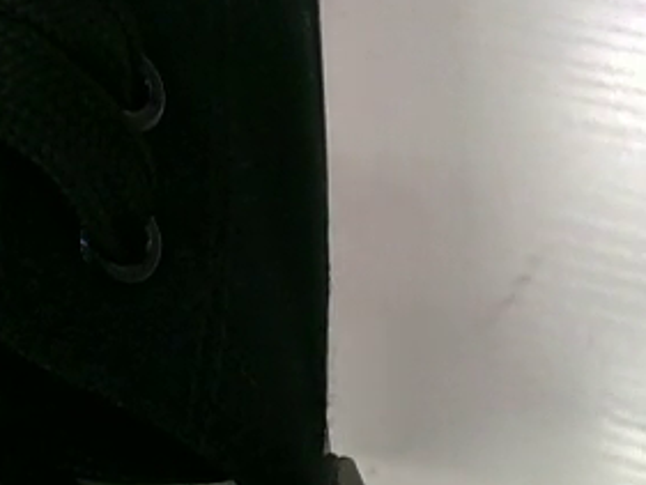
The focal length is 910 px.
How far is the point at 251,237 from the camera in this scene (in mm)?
123

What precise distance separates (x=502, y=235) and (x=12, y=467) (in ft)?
0.520

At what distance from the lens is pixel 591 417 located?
0.240 meters

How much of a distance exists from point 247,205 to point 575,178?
13.5 centimetres

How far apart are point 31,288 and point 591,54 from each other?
171 mm

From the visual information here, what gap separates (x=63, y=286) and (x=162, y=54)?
0.109 feet

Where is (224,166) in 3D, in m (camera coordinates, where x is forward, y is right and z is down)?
(0.122, -0.013, -0.010)

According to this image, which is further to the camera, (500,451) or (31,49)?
(500,451)

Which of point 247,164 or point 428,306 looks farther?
point 428,306

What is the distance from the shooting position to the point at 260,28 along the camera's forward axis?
0.419 feet

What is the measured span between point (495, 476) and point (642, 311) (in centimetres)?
6.0

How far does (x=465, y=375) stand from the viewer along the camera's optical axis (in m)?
0.245

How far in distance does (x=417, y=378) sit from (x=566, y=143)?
0.073 metres

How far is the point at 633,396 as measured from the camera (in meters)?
0.237

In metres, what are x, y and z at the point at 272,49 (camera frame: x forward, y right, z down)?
(0.128, -0.007, -0.026)

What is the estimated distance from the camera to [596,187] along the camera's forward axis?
235 millimetres

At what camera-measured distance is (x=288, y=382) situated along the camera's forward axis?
0.405ft

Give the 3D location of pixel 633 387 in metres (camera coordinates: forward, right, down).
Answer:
(0.237, 0.083, 0.038)

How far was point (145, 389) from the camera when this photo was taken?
11.1cm

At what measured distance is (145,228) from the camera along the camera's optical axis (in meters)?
0.114

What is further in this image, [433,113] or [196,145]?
[433,113]
